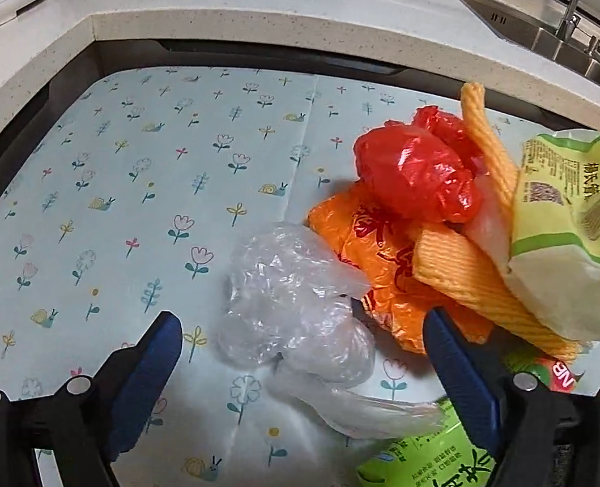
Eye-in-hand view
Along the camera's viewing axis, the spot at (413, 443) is 14.3 cm out.
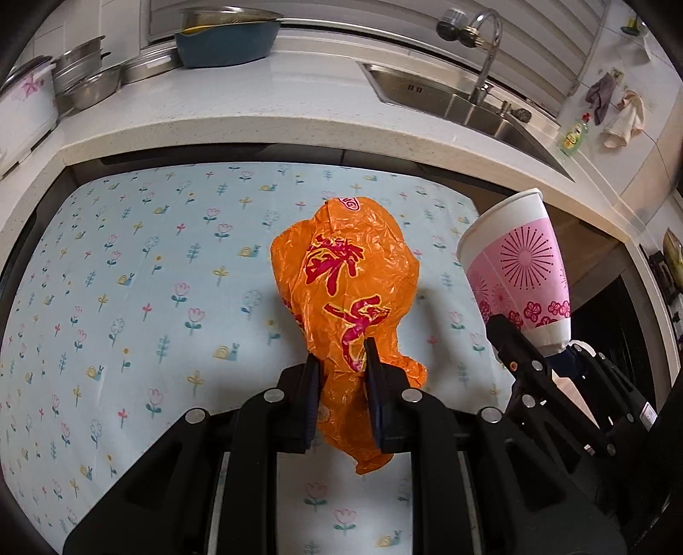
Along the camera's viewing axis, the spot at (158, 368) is 16.1 cm out.
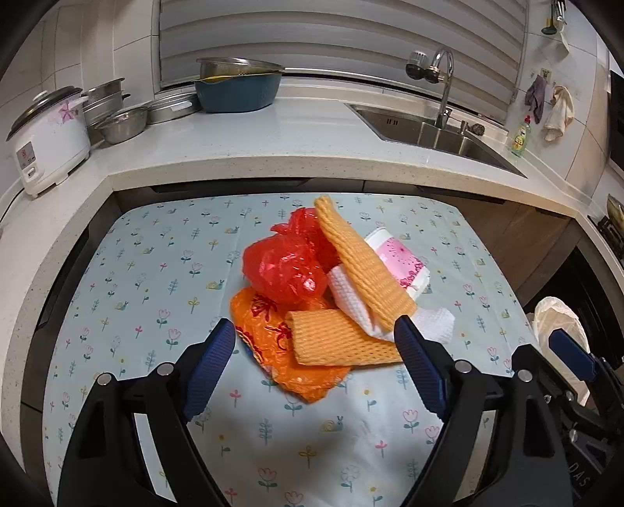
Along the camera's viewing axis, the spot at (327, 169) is 38.3 cm out.
